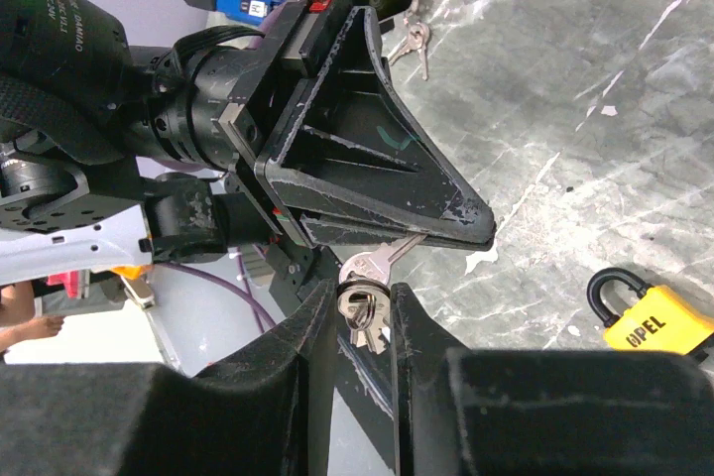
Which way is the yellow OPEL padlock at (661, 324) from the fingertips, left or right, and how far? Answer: 154 millimeters right
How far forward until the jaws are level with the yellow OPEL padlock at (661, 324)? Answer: about 29 millimeters
